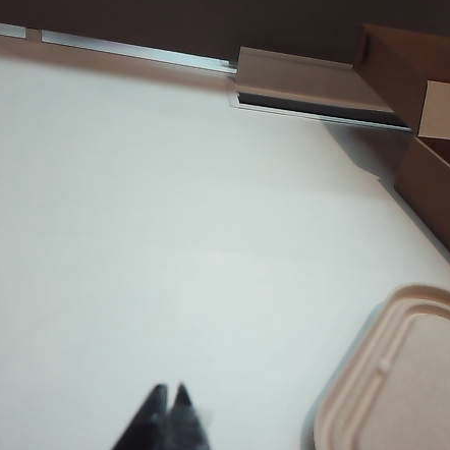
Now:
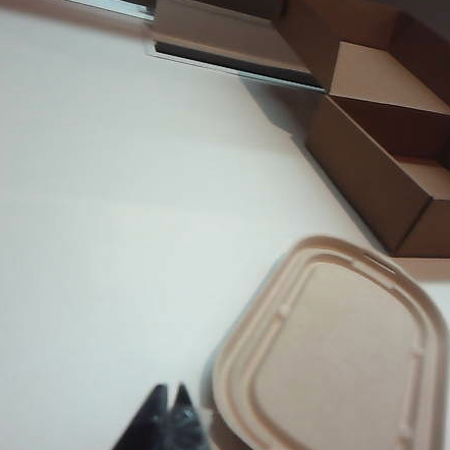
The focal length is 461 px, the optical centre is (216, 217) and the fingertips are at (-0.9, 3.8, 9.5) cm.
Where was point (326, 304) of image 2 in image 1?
[430, 360]
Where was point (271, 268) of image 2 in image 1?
[367, 319]
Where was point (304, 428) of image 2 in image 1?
out of view
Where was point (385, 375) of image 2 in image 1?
out of view
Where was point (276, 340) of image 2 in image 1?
[378, 397]
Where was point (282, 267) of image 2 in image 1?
[380, 318]
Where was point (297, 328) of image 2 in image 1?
[401, 384]
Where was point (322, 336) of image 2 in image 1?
[428, 394]
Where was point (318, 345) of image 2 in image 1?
[424, 404]
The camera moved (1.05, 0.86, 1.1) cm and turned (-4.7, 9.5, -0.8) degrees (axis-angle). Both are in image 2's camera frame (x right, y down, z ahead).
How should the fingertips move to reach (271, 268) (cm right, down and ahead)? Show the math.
In image 1: (367, 319)
Lens distortion: small
Corrected for the turn = (367, 319) rotated by (4.7, -9.5, 0.8) degrees = (283, 278)
Shift in x = 283 - 271 = 12 px
Pixels from centre = 283 - 216 = 67 px
Depth = (focal length * move right - pixels from centre * move ahead) / shift = (461 * 1.05 - 67 * 1.1) / 12 = (484.05 - 73.7) / 12 = 410.35 / 12 = 34.2 cm
Right of the camera = (x - centre x) * depth / focal length = (271 - 216) * 34.2 / 461 = 4.1 cm
Down from the camera = (y - centre y) * depth / focal length = (268 - 217) * 34.2 / 461 = 3.8 cm
Offset = (right, down, depth) - fingertips = (4.1, 3.8, 34.2) - (-0.9, 3.8, 9.5) = (5.0, 0.0, 24.7) cm
Between the fingers? no
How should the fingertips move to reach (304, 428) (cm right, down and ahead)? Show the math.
In image 1: out of view, so can't triangulate
Depth ≈ 23.7 cm
Right of the camera = (x - centre x) * depth / focal length = (304 - 216) * 23.7 / 461 = 4.5 cm
Down from the camera = (y - centre y) * depth / focal length = (428 - 217) * 23.7 / 461 = 10.8 cm
Offset = (right, down, depth) - fingertips = (4.5, 10.8, 23.7) - (-0.9, 3.8, 9.5) = (5.4, 7.0, 14.2) cm
Between the fingers? no
